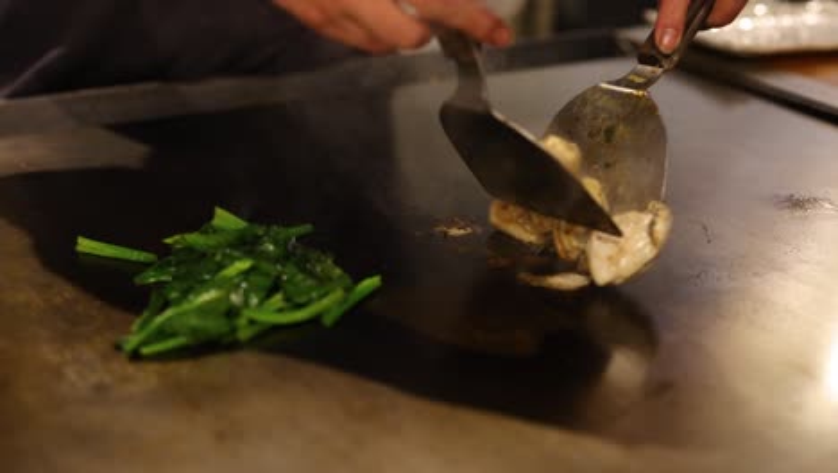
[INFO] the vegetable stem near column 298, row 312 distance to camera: 33 in
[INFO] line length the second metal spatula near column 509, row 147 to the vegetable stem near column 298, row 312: 6 in
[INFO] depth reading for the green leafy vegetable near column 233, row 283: 33 in
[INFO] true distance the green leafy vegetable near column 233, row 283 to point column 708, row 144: 18 in
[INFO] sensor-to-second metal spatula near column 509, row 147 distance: 35 in
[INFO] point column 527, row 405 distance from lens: 31 in
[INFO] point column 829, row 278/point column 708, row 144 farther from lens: Point column 708, row 144
